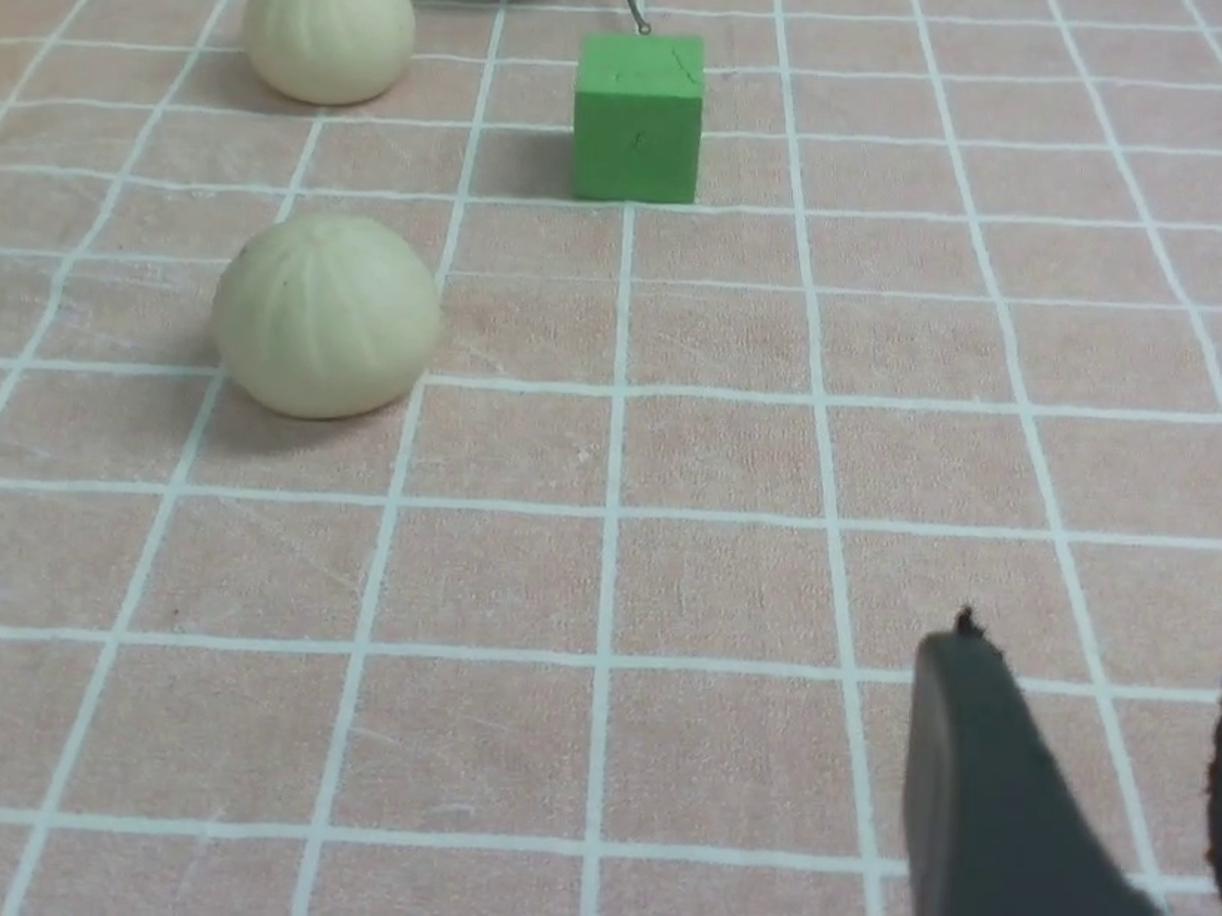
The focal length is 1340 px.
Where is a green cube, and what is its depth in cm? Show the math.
Position in the image: (640, 72)
Edge pixels: (634, 200), (641, 36)
Span in pixels = sqrt((641 - 634)**2 + (200 - 36)**2) = 164 px
True span ~ 4.8 cm
Distance = focal length * true span / span in pixels = 1340 * 4.8 / 164 = 39.2 cm
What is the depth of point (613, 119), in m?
0.381
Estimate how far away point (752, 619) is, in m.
0.283
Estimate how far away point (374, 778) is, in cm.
25.5
